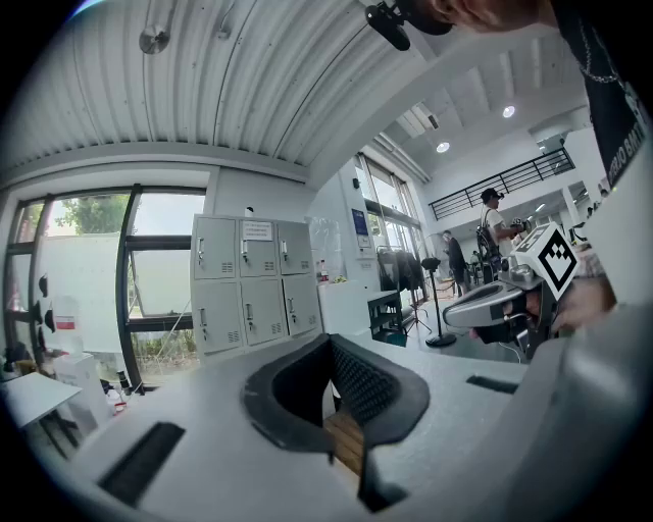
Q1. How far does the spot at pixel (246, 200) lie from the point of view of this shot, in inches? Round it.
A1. 60 in.

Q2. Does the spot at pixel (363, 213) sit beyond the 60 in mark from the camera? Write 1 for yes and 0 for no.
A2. 1

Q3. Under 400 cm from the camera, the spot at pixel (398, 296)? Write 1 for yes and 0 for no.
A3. 1

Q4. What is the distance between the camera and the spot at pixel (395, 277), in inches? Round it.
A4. I'd say 94 in.

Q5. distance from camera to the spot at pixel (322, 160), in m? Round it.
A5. Somewhere near 1.74 m.

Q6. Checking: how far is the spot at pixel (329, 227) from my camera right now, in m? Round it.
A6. It's about 1.61 m away.

